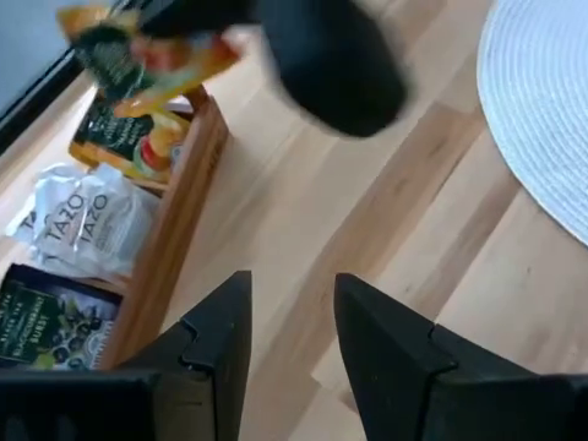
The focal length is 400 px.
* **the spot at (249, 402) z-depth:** 26.0 centimeters
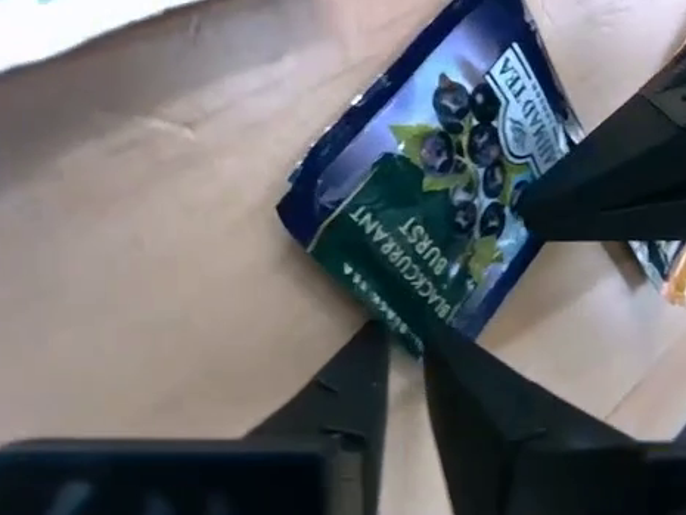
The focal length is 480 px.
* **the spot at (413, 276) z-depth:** 10.3 centimeters
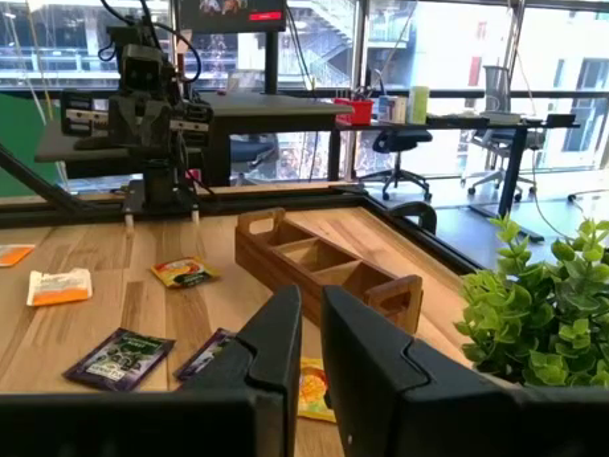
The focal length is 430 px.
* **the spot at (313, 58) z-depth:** 344.6 centimeters
